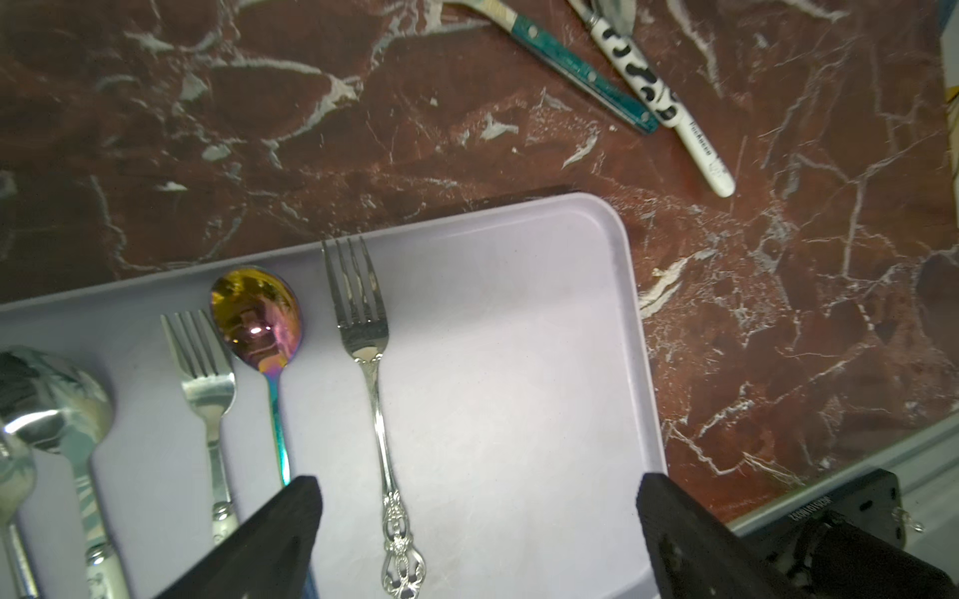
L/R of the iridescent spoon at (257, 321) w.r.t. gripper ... Left
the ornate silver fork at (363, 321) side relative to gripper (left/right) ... Left
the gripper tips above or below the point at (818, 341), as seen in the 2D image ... Below
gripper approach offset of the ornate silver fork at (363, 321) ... 4.1 inches
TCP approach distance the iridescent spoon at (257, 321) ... 3.1 inches
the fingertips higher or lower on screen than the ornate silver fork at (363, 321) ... Lower
